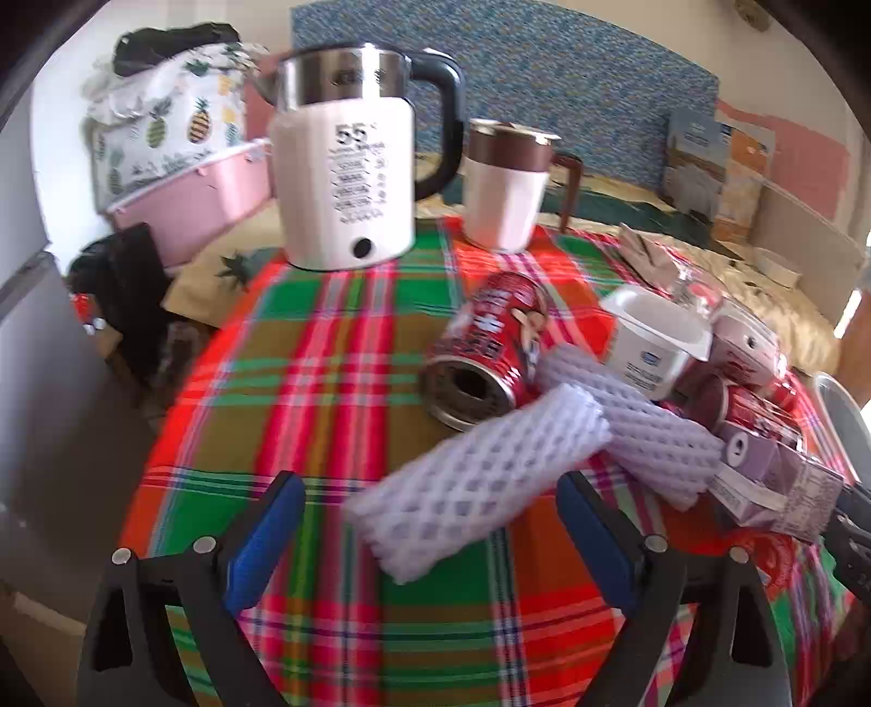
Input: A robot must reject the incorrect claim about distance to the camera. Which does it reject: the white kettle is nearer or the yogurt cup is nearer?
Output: The white kettle is nearer
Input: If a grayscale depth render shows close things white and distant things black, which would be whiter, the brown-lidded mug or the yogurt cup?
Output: The yogurt cup
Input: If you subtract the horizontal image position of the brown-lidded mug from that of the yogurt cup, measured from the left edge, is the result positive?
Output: Yes
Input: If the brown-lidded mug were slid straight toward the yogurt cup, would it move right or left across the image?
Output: Right
